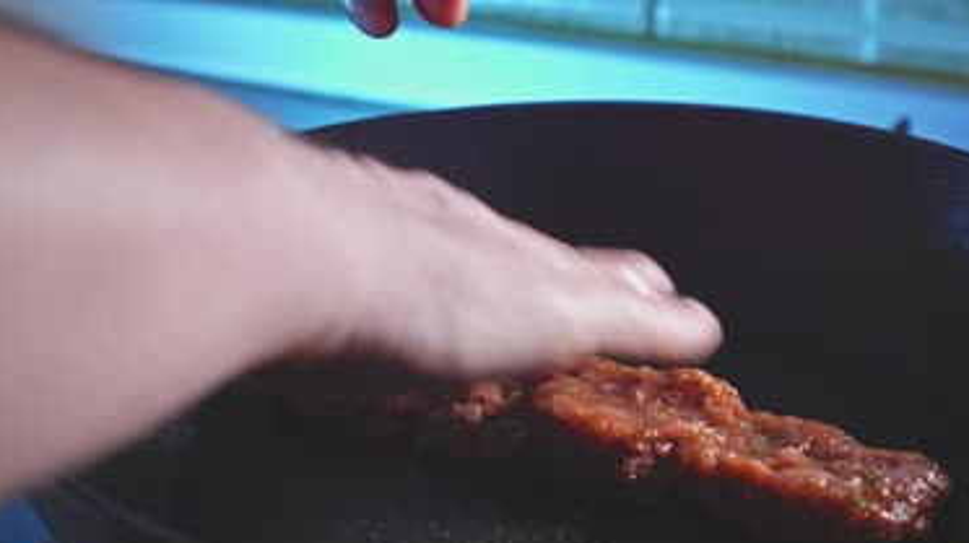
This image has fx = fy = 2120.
The estimated distance from the cooked meat patty at (x=684, y=453) to the spot at (x=575, y=453) is 3 centimetres.
From the spot at (x=702, y=237) to the spot at (x=1, y=474) it is 30 centimetres.
The cooked meat patty at (x=684, y=453) sits 51 centimetres from the camera.
The distance between the lens and the spot at (x=1, y=474) is 35 centimetres.
With the spot at (x=575, y=453) set to zero depth, the spot at (x=565, y=164) sits at 11 centimetres.
The spot at (x=702, y=237) has a depth from the camera of 62 centimetres.
